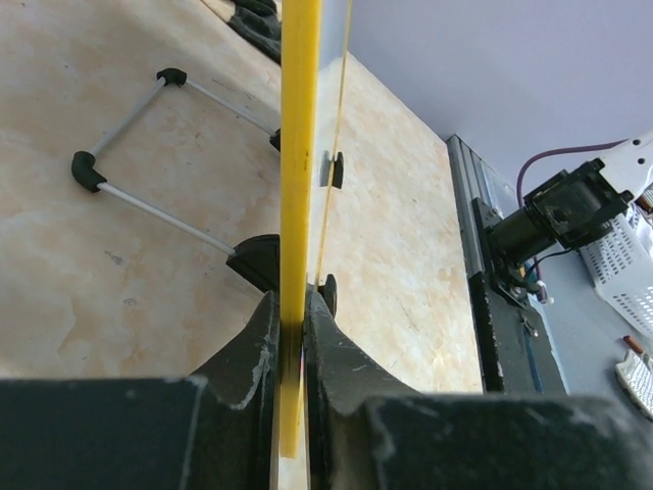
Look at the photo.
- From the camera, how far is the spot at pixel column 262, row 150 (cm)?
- 37.3 cm from the camera.
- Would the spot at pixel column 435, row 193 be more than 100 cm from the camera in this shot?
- No
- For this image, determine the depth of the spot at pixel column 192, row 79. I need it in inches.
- Depth: 14.2 in.
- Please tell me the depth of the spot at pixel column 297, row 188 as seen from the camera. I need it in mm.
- About 96 mm.
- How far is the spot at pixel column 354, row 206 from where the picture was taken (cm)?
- 42.8 cm, roughly.
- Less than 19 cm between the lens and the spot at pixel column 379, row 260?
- No
